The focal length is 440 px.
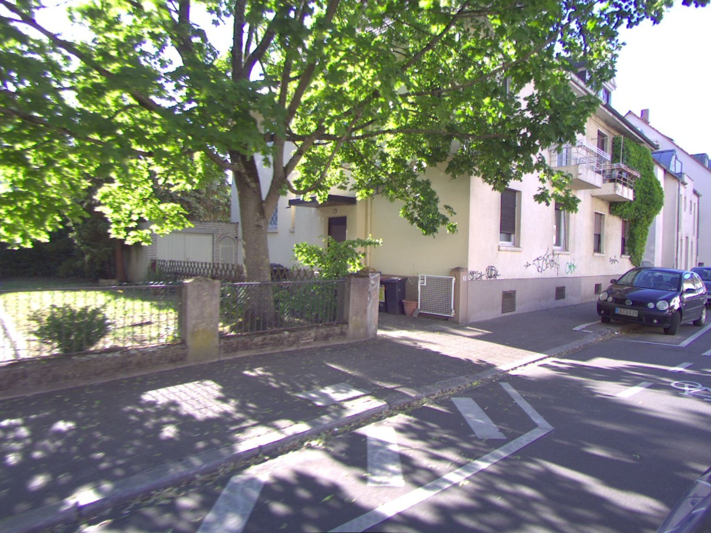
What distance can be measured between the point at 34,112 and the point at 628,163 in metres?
17.5

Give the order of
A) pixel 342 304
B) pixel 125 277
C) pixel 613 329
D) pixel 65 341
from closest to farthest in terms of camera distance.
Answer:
pixel 65 341, pixel 342 304, pixel 613 329, pixel 125 277

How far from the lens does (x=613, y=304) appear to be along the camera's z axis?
10.5m

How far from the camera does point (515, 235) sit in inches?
490

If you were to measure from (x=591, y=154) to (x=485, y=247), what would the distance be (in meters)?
7.91

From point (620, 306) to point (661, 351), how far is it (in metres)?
2.55

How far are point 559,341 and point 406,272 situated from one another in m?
4.30

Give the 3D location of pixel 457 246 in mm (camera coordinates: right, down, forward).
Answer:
(2461, -461, 10687)

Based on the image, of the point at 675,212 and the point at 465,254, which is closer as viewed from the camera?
the point at 465,254

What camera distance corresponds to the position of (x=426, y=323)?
1008 centimetres

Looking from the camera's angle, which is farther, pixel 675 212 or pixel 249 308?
pixel 675 212

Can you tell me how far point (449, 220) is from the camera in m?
10.8

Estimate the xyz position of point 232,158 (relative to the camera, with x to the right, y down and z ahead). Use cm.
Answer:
(-189, -159, 676)

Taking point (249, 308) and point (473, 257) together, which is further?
point (473, 257)

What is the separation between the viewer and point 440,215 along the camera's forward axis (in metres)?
9.53

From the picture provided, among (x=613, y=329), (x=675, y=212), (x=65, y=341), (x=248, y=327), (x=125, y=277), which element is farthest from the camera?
(x=675, y=212)

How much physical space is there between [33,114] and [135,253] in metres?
13.7

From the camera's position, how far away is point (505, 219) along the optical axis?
11.9 meters

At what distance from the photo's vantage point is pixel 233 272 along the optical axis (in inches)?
706

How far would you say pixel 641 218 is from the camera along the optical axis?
65.3 ft

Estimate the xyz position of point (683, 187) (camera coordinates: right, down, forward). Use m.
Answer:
(19.93, -4.61, 26.67)

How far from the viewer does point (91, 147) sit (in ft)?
14.4

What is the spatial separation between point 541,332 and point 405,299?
330 centimetres
